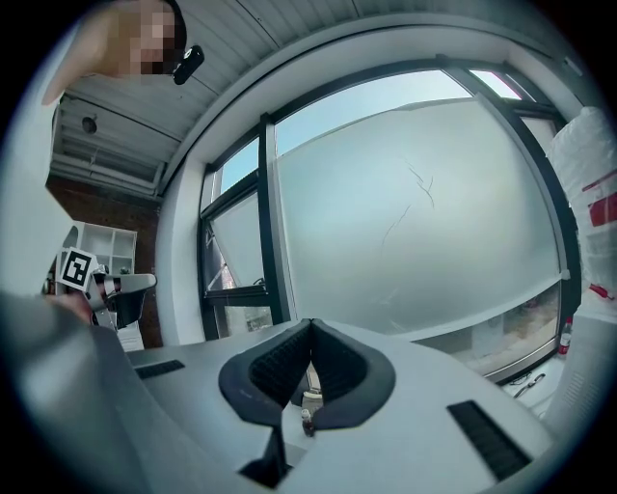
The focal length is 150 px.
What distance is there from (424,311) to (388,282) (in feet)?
0.694

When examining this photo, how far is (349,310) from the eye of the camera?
661 millimetres

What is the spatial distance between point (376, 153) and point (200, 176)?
178.6 cm

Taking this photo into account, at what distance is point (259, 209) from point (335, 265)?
1.838 feet

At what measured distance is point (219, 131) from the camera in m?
1.074

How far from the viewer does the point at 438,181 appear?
1.699 ft

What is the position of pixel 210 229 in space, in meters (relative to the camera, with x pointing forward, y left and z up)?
(1.314, 1.027, 0.184)

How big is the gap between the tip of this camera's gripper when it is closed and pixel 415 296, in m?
0.648

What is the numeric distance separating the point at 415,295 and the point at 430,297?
66 millimetres

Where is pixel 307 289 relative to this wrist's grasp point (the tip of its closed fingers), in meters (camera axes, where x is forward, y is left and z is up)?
(0.671, 0.014, -0.181)

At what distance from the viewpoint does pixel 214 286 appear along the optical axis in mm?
1216

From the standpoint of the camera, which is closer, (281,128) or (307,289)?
(307,289)

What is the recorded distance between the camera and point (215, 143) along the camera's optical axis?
119.2 cm

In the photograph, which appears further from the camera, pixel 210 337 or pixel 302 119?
pixel 210 337

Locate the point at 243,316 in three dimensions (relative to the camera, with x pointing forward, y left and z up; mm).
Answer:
(1022, 531, -550)

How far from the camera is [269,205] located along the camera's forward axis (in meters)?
0.819

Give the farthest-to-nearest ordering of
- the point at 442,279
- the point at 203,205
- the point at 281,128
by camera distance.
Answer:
the point at 203,205 → the point at 281,128 → the point at 442,279

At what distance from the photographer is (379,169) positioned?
2.140 feet

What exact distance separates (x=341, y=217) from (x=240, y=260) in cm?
81.7

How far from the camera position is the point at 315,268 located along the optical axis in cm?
76.6

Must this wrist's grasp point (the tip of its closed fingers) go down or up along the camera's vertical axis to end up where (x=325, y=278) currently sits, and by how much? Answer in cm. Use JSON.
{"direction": "down", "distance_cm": 10.8}

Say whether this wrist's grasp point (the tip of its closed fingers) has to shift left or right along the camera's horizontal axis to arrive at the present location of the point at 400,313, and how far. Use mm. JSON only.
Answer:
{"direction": "right", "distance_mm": 403}

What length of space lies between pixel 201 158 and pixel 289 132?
1183mm

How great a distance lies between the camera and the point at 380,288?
610mm

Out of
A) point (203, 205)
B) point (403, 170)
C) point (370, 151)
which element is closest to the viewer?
point (403, 170)

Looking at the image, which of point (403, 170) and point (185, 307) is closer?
point (403, 170)

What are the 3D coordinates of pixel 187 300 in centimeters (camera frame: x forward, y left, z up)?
(100.4, 107.7, -46.7)
